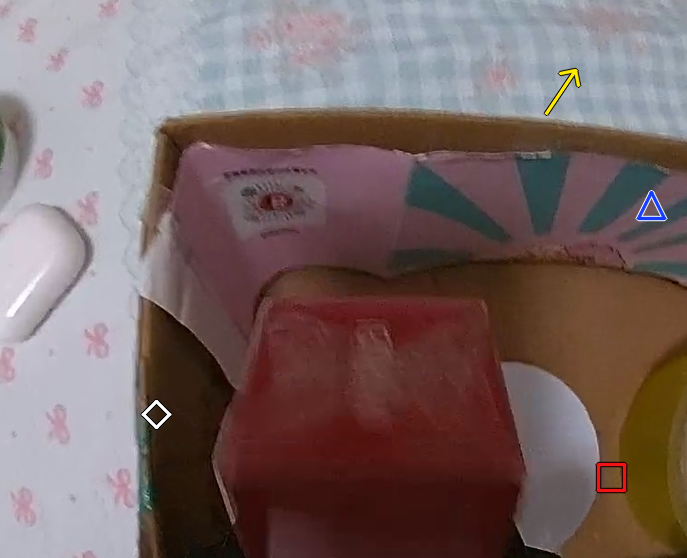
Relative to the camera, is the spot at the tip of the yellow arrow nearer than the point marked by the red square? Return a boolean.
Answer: False
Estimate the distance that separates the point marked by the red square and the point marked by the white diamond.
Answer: 18.4 cm.
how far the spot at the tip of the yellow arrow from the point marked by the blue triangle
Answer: 12.6 cm.
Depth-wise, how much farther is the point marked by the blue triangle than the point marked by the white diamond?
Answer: 5.0 cm.
